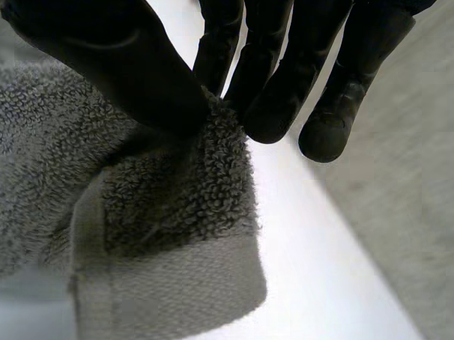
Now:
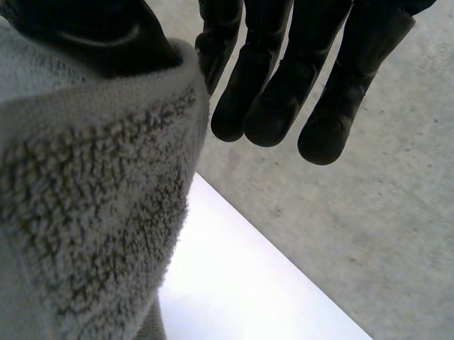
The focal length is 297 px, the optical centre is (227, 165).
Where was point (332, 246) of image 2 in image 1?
[410, 238]
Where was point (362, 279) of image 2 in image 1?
[434, 281]
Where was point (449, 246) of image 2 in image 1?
out of view
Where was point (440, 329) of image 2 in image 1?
out of view
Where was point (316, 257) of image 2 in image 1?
[387, 244]
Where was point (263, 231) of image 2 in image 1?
[334, 201]
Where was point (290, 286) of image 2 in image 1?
[353, 263]
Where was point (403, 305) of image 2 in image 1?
out of view
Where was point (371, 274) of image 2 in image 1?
[448, 279]
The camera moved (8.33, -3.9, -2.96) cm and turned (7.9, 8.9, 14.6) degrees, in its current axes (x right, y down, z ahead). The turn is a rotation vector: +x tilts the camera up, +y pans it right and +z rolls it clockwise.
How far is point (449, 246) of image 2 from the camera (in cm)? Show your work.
Same point in image 1: out of view, so can't triangulate
Depth ≈ 58.8 cm
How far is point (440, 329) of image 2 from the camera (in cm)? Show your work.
Same point in image 1: out of view, so can't triangulate
Depth ≈ 60.0 cm
